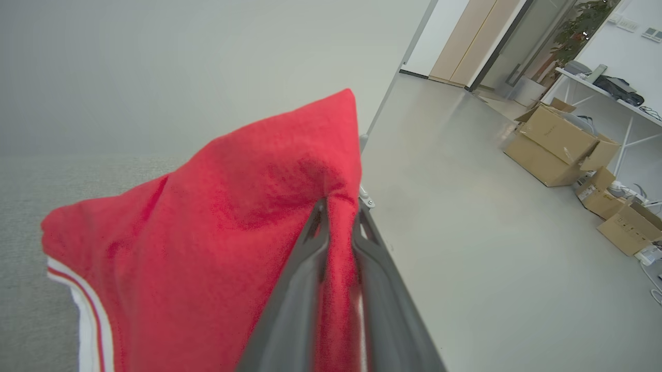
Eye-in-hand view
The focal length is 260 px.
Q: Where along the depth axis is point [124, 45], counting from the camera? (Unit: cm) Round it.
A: Roughly 44 cm from the viewpoint.
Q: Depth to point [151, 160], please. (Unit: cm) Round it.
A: 36 cm, roughly.
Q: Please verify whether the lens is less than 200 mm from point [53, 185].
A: no
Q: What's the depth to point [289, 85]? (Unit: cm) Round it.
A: Point [289, 85] sits about 65 cm away.
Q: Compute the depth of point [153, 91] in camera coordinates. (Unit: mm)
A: Roughly 516 mm from the viewpoint.
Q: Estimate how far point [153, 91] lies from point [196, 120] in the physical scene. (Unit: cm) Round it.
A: They're about 10 cm apart.
